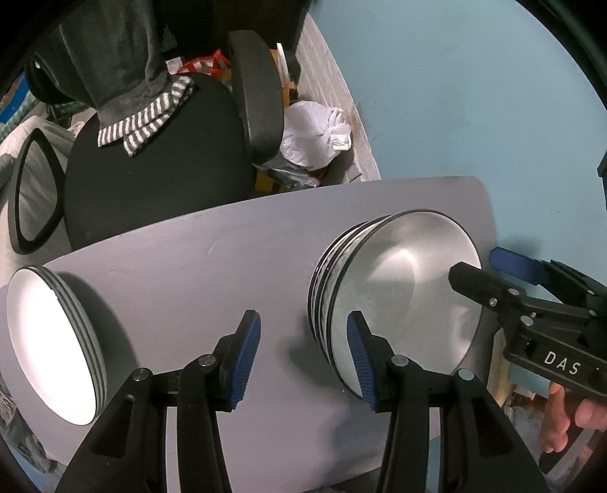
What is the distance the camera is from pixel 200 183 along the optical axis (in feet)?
1.275

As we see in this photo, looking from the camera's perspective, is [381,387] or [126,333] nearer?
[381,387]

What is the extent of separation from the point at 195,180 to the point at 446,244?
0.409 meters

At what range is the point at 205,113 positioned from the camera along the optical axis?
38.1 cm

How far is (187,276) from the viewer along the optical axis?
0.571ft

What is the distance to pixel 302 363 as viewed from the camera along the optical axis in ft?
0.636

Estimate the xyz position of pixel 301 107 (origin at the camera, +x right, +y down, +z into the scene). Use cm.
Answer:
(-0.3, -39.1, 52.8)

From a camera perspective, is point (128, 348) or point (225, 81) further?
point (225, 81)

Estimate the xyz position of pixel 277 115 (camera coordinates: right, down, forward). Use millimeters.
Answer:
(-31, -176, 254)

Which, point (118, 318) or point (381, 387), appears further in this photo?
point (118, 318)

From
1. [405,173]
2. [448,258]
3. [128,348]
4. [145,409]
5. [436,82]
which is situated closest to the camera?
[145,409]

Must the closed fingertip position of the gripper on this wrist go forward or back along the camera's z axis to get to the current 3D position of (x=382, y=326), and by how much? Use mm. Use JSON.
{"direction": "forward", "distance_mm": 34}

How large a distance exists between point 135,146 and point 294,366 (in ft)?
1.589

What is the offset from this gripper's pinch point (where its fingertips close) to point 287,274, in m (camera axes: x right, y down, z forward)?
(-0.012, -0.019, 0.060)

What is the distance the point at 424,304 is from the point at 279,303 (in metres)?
0.117

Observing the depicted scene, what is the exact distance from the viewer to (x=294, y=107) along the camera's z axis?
0.535 m

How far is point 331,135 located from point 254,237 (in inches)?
18.65

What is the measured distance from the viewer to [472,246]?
0.125 m

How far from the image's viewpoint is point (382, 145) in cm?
48.7

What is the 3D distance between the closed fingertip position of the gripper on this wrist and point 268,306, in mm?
64

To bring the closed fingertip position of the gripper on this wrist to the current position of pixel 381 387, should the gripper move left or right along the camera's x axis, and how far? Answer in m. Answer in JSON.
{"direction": "right", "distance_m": 0.027}

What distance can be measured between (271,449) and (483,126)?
0.486 meters

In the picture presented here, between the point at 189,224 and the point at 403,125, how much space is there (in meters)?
0.435

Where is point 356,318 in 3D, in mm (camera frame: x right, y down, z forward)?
(26, 30, 106)

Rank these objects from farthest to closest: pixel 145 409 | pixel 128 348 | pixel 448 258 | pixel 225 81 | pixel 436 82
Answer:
1. pixel 225 81
2. pixel 436 82
3. pixel 128 348
4. pixel 448 258
5. pixel 145 409

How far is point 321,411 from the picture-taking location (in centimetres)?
19.8

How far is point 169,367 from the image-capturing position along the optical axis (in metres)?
0.169
